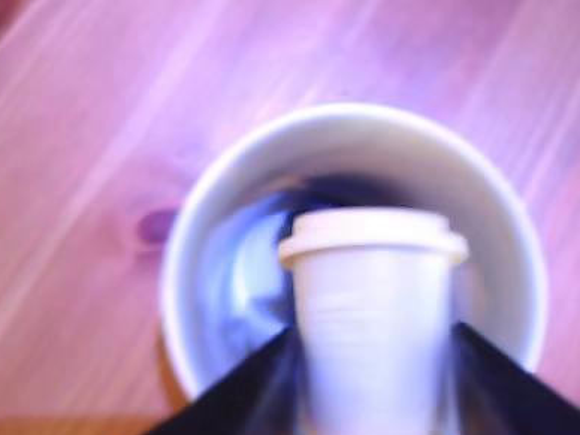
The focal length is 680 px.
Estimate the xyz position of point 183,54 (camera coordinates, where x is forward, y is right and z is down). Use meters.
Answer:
(0.228, -0.035, -0.054)

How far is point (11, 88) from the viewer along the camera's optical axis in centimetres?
22.3

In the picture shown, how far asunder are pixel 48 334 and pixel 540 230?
0.163m

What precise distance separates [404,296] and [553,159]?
145mm

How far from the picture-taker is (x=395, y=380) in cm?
11.2

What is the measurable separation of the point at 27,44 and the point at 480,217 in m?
0.155

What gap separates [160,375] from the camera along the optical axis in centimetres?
21.7

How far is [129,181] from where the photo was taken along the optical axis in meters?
0.222

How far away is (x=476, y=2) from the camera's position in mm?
237

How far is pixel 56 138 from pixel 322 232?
13.8 centimetres

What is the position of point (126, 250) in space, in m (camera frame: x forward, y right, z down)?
(0.220, -0.051, 0.010)

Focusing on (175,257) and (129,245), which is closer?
(175,257)

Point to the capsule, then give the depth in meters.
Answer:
(371, 334), 0.112 meters

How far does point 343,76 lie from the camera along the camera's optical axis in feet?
0.757

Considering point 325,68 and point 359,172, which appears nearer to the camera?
point 359,172

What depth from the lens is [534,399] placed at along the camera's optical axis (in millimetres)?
96

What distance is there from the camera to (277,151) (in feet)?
0.521
